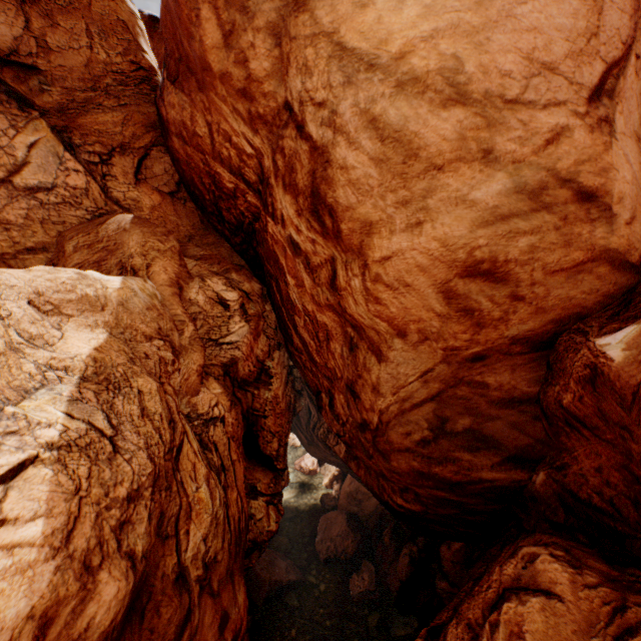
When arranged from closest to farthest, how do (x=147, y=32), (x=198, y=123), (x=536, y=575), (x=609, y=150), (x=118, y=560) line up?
(x=118, y=560), (x=536, y=575), (x=609, y=150), (x=198, y=123), (x=147, y=32)

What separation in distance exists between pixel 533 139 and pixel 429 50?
119 inches

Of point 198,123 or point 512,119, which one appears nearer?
point 512,119

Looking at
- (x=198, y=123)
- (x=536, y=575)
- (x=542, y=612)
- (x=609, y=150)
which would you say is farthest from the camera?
(x=198, y=123)

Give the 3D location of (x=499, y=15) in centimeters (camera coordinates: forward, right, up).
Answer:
(679, 379, 646)

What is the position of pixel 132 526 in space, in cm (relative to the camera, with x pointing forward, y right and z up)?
(559, -328, -359)

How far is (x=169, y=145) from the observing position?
1581cm

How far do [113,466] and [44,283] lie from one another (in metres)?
5.09

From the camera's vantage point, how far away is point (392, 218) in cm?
817

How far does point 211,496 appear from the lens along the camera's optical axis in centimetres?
830

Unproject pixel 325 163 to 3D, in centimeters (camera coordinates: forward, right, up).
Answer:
(844, 12, 413)

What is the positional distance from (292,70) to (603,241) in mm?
8850

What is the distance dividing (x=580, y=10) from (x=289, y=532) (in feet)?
110

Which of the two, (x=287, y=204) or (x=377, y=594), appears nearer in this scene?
(x=287, y=204)

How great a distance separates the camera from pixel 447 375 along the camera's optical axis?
31.0 ft

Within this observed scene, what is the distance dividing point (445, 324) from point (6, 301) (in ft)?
33.3

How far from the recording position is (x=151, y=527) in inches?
237

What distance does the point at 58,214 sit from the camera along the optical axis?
483 inches

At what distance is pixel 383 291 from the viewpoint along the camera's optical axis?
29.0ft

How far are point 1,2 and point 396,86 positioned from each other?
1724 cm

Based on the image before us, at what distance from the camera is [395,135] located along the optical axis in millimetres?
7230

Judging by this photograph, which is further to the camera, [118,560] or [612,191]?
[612,191]

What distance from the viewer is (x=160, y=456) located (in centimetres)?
672
